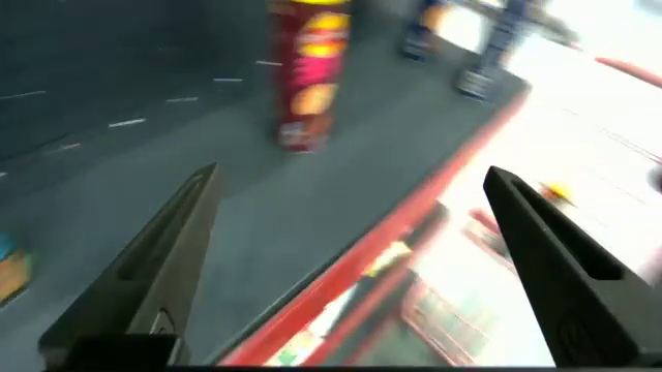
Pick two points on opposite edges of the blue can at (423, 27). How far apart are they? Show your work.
Actual size ≈ 4.3 cm
Edge pixels: (411, 23), (434, 32)
Size in the image = √((434 - 411)² + (32 - 23)²) = 25 px
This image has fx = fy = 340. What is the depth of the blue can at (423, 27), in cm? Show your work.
Depth = focal length × actual size / size in the image = 340 × 4.3 / 25 = 58.5 cm
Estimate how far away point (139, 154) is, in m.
0.422
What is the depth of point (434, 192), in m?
0.439
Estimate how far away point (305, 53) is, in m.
0.343
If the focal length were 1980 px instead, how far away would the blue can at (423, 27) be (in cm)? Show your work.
Depth = focal length × actual size / size in the image = 1980 × 4.3 / 25 = 340.6 cm
